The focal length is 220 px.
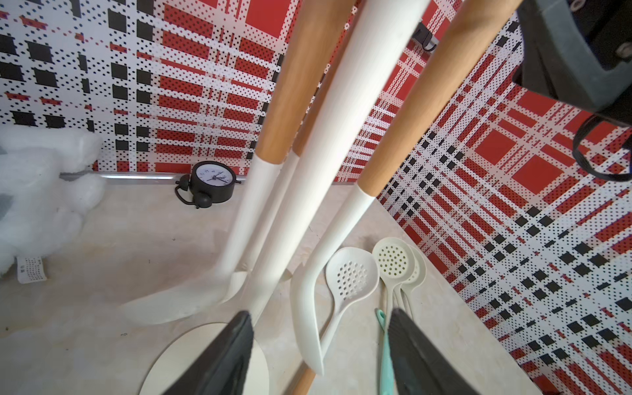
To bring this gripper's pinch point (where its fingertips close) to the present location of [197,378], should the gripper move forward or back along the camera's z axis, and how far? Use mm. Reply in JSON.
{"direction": "back", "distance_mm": 35}

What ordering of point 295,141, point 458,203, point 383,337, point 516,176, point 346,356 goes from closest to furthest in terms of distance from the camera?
point 295,141, point 346,356, point 383,337, point 516,176, point 458,203

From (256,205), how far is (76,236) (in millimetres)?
356

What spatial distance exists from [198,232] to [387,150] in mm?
396

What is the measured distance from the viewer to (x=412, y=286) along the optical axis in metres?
0.531

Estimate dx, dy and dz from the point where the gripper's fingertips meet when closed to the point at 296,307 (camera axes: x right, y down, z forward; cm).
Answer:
(-1.8, 3.1, 7.6)

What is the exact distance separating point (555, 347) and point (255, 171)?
82.2 centimetres

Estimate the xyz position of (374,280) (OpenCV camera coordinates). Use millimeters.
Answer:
(123, 178, 495)

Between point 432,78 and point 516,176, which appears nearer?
point 432,78

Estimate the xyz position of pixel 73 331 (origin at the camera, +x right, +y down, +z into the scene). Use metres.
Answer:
(-0.275, 0.143, 0.248)

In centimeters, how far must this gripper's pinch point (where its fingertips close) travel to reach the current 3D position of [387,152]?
8.0

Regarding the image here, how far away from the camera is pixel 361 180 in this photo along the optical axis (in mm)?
126

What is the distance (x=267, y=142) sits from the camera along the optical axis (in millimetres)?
113

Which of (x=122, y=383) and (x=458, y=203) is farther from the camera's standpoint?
(x=458, y=203)

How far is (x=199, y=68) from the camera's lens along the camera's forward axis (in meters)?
0.402

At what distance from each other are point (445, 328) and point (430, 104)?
1.890ft

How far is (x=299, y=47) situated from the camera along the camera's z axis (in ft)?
0.305

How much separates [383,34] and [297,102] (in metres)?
0.044

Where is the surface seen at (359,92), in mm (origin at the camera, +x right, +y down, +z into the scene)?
(15, -36, 83)

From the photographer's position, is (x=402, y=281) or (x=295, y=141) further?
(x=402, y=281)

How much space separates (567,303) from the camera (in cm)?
52.2

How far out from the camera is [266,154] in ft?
0.379

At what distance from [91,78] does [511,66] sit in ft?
2.979

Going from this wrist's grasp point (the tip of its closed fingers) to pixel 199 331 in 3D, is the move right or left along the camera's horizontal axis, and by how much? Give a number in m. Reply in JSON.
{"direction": "left", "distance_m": 0.162}

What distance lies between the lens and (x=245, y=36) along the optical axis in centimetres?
40.1

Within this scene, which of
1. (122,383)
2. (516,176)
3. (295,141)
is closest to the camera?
(295,141)

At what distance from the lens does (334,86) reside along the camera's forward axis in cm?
8.6
